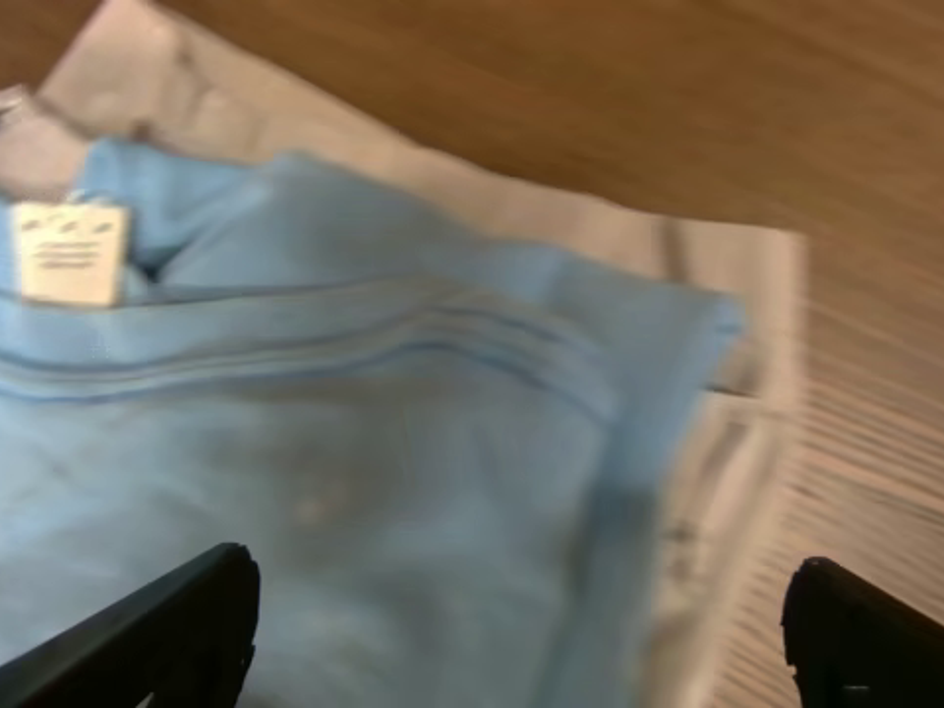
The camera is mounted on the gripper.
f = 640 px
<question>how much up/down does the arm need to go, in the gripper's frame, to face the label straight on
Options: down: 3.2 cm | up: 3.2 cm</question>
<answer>up: 3.2 cm</answer>
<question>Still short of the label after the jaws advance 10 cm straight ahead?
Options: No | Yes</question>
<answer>No</answer>
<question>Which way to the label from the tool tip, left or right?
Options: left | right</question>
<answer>left</answer>
